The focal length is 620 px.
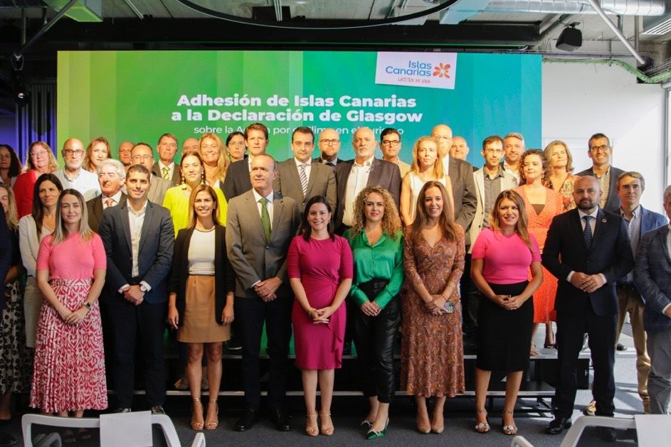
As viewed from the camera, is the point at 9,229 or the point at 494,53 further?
the point at 494,53

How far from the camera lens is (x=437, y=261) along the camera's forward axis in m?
4.18

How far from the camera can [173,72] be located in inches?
285

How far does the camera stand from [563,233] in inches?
171

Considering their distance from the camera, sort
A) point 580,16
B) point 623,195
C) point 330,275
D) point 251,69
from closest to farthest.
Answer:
1. point 330,275
2. point 623,195
3. point 251,69
4. point 580,16

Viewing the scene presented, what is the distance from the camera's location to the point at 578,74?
1016 cm

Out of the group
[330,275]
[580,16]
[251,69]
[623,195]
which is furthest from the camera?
[580,16]

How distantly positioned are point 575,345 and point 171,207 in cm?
321

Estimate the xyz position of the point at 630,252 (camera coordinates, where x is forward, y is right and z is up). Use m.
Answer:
(4.23, 2.00, -0.20)

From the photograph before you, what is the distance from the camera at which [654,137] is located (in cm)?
1008

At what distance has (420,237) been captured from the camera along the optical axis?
424 cm

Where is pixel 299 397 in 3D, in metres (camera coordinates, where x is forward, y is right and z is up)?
(5.10, -0.30, -1.45)

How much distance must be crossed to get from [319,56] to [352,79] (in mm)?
472

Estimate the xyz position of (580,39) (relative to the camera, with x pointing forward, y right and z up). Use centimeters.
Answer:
(779, 305, 230)

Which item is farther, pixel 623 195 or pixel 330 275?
pixel 623 195

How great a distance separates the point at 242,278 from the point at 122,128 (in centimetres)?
391

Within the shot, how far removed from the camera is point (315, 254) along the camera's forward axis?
13.5ft

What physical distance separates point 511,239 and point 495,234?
0.36ft

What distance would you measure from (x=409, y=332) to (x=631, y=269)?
161 cm

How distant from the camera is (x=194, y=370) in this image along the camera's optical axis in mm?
4290

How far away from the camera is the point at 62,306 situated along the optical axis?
3.93 metres

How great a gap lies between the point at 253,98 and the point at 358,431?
432cm

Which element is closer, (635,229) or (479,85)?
(635,229)
